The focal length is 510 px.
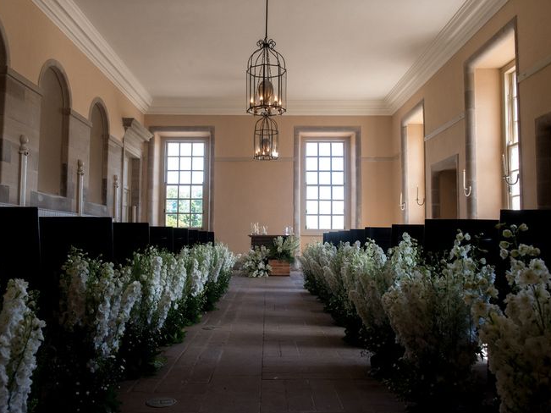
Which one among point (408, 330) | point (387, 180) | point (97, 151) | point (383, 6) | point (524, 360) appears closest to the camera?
point (524, 360)

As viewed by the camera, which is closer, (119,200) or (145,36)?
(145,36)

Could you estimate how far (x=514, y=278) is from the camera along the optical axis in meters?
1.84

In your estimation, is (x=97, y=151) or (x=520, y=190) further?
(x=97, y=151)

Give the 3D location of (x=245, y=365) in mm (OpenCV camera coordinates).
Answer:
(-216, 1122, 3622)

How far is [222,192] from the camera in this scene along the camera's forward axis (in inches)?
599

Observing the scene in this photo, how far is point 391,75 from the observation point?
42.2 feet

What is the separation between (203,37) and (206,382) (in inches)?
336

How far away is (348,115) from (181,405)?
1342 centimetres

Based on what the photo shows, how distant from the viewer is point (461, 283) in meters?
2.40

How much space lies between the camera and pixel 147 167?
15.0 metres

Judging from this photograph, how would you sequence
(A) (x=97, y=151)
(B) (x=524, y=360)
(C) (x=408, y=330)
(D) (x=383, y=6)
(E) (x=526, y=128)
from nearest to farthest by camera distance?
(B) (x=524, y=360) → (C) (x=408, y=330) → (E) (x=526, y=128) → (D) (x=383, y=6) → (A) (x=97, y=151)

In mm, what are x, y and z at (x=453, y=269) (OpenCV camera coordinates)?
(835, 296, 2433)

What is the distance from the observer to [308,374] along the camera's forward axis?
3.41 metres

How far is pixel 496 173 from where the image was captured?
9415 millimetres

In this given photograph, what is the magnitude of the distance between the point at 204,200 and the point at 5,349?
1407cm

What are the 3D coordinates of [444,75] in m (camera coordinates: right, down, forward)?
(3.52, -2.72, 10.76)

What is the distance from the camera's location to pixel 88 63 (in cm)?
1046

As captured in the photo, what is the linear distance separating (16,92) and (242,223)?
8.57 metres

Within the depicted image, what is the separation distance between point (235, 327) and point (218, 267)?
1.84m

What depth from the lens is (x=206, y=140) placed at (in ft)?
51.5

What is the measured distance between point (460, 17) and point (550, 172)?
146 inches

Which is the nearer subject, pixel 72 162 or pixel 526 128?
pixel 526 128
